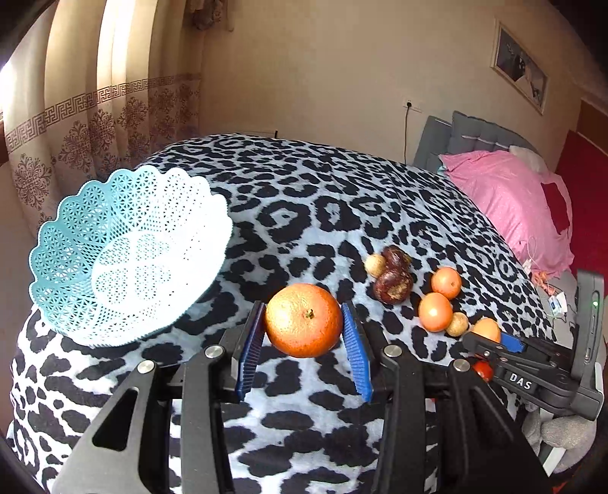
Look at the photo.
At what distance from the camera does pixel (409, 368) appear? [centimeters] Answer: 6.6 cm
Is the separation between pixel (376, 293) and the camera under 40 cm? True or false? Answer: True
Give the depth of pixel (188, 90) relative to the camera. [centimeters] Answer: 112.5 cm
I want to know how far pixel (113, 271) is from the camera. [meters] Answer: 0.179 m
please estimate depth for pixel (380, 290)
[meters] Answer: 0.219 m
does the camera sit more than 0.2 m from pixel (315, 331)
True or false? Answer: False
